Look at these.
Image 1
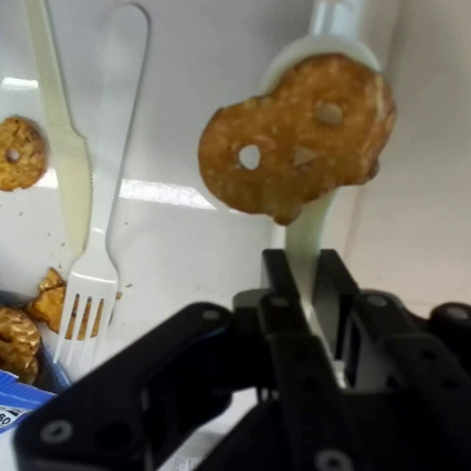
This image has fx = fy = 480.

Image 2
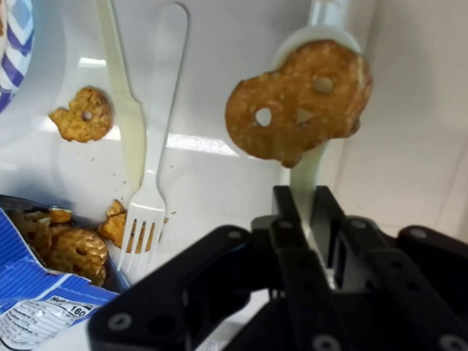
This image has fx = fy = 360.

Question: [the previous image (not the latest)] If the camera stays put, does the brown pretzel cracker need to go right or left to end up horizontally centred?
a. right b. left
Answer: b. left

